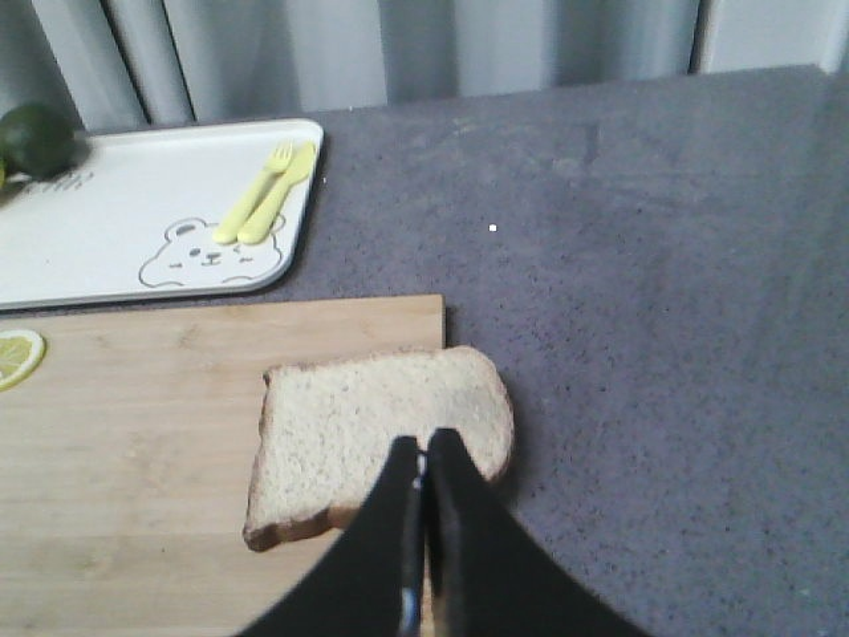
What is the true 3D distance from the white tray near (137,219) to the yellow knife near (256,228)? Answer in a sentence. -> The distance from the white tray near (137,219) to the yellow knife near (256,228) is 12.1 centimeters.
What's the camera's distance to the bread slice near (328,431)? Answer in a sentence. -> The z-distance from the camera to the bread slice near (328,431) is 35.0 centimeters.
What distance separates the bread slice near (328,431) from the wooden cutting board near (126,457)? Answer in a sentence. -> The distance separating the bread slice near (328,431) and the wooden cutting board near (126,457) is roughly 12.1 centimeters.
